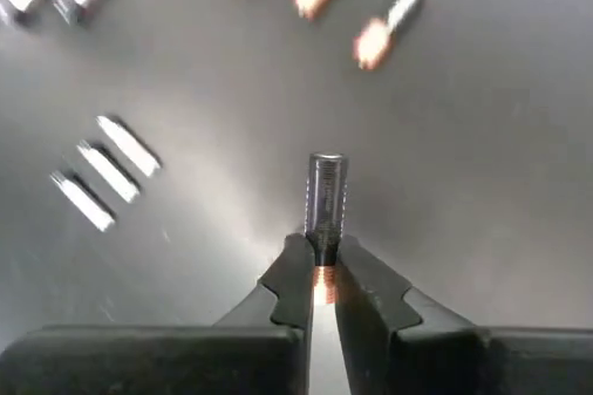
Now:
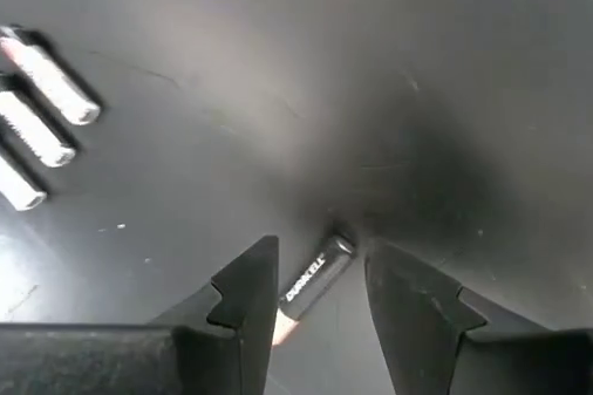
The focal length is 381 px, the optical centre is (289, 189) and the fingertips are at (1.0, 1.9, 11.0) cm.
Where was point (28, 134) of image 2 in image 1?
[108, 178]
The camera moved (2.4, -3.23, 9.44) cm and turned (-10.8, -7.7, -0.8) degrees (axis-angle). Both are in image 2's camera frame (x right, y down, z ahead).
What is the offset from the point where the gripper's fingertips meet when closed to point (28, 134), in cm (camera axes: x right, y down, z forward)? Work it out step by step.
Same point in image 1: (108, 178)
Lens distortion: small
With the camera's turn undone = (108, 178) rotated by (10.8, 7.7, 0.8) degrees = (165, 105)
Disparity in x = 165 - 28 = 137 px
Pixels from centre = 165 - 289 = -124 px
Depth = (focal length * move right - pixels from centre * move ahead) / disparity = (381 * 2.4 - (-124) * 9.44) / 137 = (914.4 - (-1170.56)) / 137 = 2084.96 / 137 = 15.2 cm
Right of the camera = (x - centre x) * depth / focal length = (28 - 289) * 15.2 / 381 = -10.4 cm
Down from the camera = (y - centre y) * depth / focal length = (134 - 189) * 15.2 / 381 = -2.2 cm
Offset = (right, down, depth) - fingertips = (-10.4, -2.2, 15.2) - (1.0, 1.9, 11.0) = (-11.4, -4.1, 4.2) cm
Between the fingers? no
